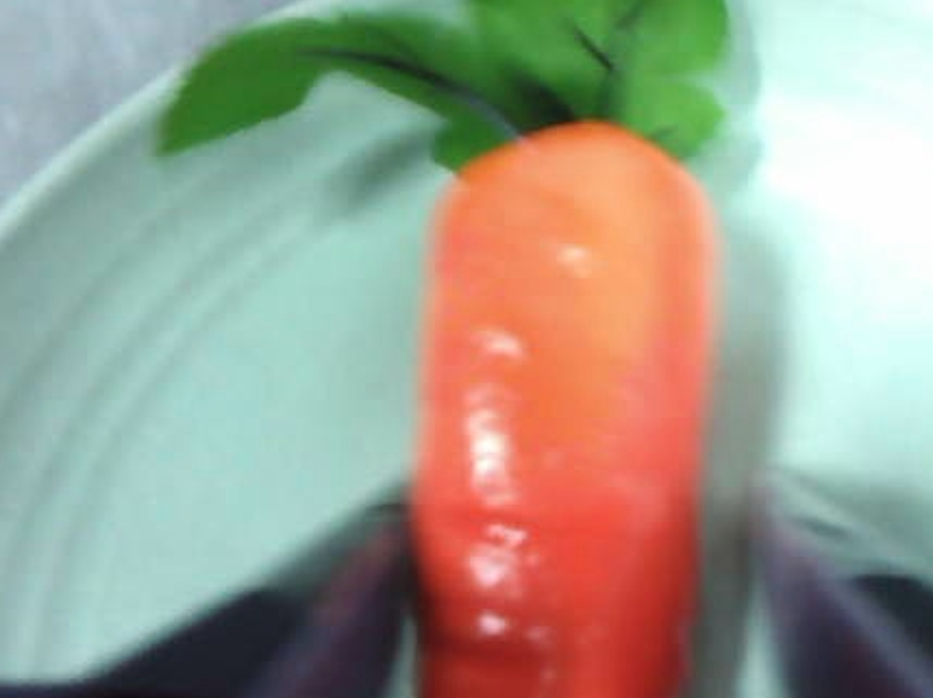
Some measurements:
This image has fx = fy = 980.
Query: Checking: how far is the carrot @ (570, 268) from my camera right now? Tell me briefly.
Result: Maybe 0.114 m.
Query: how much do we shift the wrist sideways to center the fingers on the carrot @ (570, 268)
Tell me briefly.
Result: 0.002 m left, approximately.
